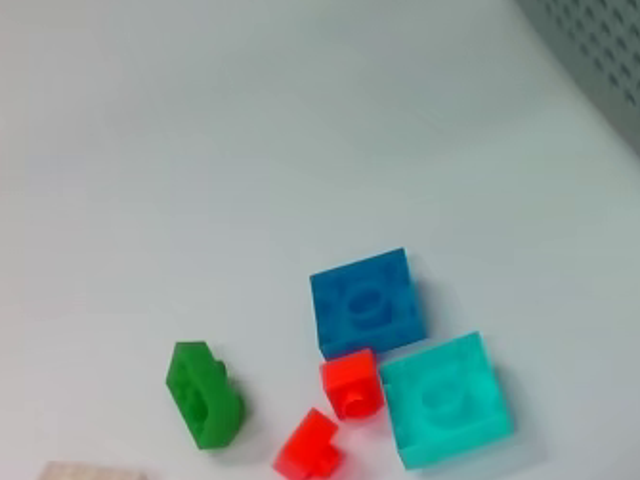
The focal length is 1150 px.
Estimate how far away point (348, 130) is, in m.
0.437
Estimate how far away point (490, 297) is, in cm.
36.0
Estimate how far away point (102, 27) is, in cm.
53.7
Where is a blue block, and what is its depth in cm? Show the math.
Position in the image: (365, 301)
Edges: (318, 321), (416, 294)
Apparent size = √((416 − 318)² + (321 − 294)²) = 102 px
Actual size ≈ 3.1 cm
Depth = focal length × actual size / apparent size = 1150 × 3.1 / 102 = 35.0 cm
